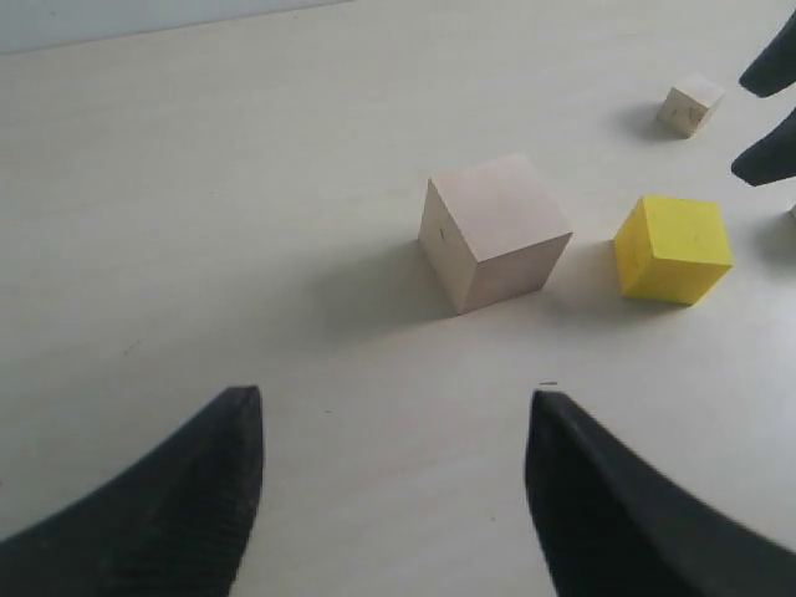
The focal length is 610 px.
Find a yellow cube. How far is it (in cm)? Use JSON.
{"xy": [669, 243], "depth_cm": 45.7}
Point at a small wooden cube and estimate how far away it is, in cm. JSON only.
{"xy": [495, 235], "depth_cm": 42.6}
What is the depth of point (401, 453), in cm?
41.6
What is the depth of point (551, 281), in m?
0.502
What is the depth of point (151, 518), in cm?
7.2
